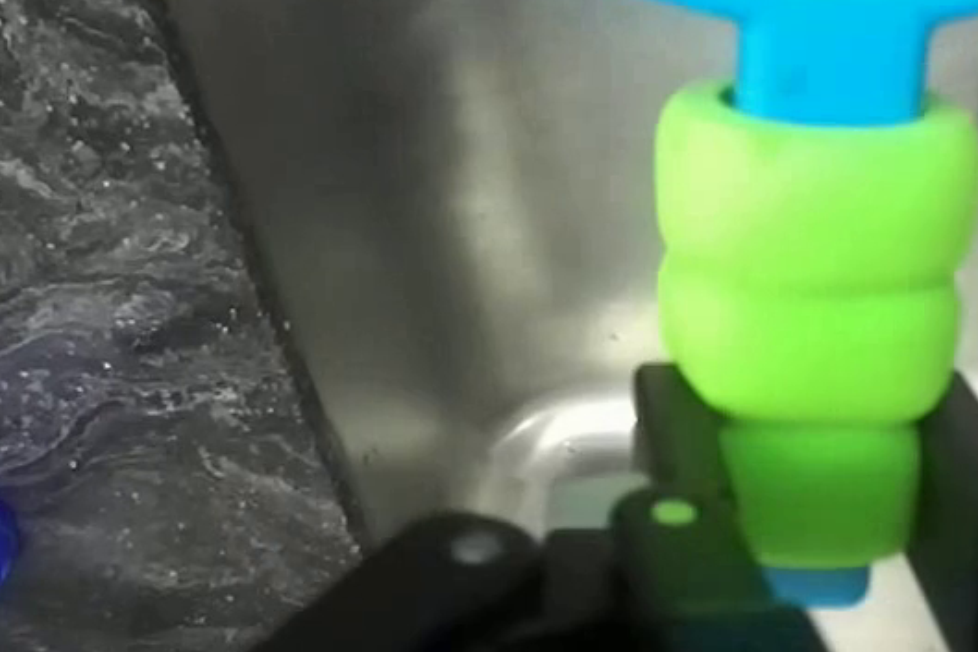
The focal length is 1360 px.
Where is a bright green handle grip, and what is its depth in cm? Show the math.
Position in the image: (819, 215)
Edges: (788, 566), (821, 128)
Span in pixels = √((821 − 788)² + (566 − 128)²) = 439 px
Real span ≈ 5.1 cm
Distance = focal length × real span / span in pixels = 1360 × 5.1 / 439 = 15.8 cm
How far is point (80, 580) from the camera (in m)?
0.48
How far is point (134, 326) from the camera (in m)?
0.41
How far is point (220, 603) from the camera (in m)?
0.47
